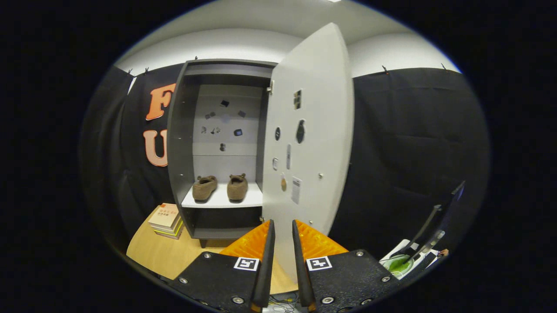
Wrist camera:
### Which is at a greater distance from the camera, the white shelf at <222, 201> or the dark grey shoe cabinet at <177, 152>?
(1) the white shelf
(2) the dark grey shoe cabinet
1

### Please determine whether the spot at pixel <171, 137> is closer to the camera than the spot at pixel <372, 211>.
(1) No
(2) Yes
2

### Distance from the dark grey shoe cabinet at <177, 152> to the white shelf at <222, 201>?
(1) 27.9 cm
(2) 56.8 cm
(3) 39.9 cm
1

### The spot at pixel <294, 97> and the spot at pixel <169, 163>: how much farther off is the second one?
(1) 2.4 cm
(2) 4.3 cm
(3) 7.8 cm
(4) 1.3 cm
3

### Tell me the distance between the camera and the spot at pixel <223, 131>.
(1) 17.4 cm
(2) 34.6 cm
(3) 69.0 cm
3

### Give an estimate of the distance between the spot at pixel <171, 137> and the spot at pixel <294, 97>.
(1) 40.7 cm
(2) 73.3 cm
1

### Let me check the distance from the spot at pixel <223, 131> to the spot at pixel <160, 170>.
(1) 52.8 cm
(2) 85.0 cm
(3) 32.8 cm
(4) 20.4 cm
1

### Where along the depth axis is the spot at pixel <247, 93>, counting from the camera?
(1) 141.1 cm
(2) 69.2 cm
2

